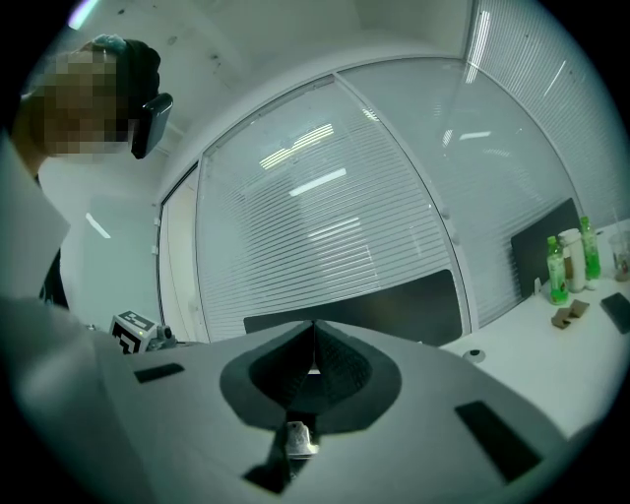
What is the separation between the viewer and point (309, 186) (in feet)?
1.98

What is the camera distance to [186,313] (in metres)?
1.18

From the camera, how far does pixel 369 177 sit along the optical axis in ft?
1.70

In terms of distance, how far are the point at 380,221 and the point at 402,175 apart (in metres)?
0.21

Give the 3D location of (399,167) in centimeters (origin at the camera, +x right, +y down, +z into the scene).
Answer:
(33.0, -31.3, 48.2)

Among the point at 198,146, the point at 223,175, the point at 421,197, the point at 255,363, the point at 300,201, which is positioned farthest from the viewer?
the point at 198,146

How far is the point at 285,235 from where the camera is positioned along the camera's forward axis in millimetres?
606

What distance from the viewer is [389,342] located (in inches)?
2.51

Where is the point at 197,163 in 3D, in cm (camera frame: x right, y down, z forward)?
(-108.3, -80.0, 106.6)

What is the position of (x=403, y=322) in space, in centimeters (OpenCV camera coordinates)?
(27.8, 22.6, 39.2)

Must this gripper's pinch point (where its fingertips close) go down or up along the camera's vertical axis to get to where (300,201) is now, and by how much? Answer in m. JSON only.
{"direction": "up", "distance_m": 0.255}

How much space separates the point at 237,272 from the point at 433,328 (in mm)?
814

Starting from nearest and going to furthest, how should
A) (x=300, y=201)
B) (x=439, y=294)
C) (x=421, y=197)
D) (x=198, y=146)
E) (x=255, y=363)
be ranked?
1. (x=255, y=363)
2. (x=439, y=294)
3. (x=421, y=197)
4. (x=300, y=201)
5. (x=198, y=146)

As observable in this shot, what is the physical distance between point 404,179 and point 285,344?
2.026 feet

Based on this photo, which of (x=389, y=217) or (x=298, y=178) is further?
(x=298, y=178)

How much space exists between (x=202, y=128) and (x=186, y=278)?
65.06 inches

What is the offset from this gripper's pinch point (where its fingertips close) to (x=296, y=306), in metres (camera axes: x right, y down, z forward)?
(-0.056, 0.166, 0.439)

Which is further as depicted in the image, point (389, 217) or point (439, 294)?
point (389, 217)

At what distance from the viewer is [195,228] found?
2.756 ft

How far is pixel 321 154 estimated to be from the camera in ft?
1.99

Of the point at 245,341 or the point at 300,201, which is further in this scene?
the point at 300,201

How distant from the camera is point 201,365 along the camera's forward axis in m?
0.04

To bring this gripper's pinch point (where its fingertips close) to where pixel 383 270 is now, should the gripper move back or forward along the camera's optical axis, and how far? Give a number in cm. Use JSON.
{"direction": "forward", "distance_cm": 35.8}

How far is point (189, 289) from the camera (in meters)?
1.13

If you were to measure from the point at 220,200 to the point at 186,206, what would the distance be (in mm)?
815

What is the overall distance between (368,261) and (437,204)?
32.2cm

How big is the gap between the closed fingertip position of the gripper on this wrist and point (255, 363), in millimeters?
60
